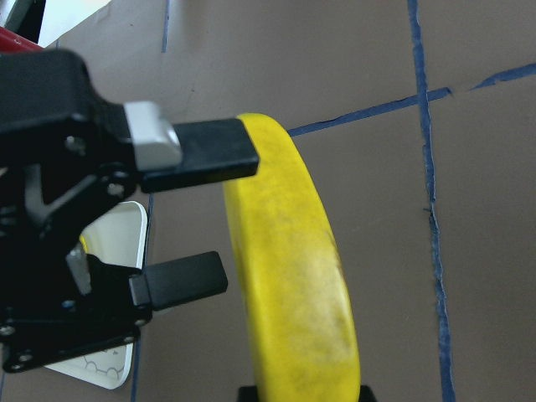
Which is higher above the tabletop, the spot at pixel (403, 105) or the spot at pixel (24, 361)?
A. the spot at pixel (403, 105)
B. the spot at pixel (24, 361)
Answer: B
